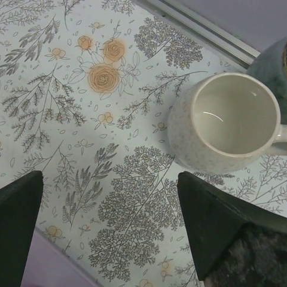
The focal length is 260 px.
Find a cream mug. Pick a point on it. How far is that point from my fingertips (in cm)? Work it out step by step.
Where the fingertips would meet: pixel (109, 178), depth ~ 14.9 cm
Cream mug: pixel (228, 122), depth ~ 28.7 cm
Ahead = object depth - fingertip depth = 28.7 - 14.9 = 13.8 cm
Right of the fingertips ~ 13.2 cm
Down from the fingertips ~ -4.5 cm
Distance = sqrt(ahead**2 + right**2 + down**2) = sqrt(13.8**2 + 13.2**2 + (-4.5)**2) = 19.6 cm
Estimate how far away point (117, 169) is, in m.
0.30
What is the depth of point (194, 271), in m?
0.28
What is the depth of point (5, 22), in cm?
34.2
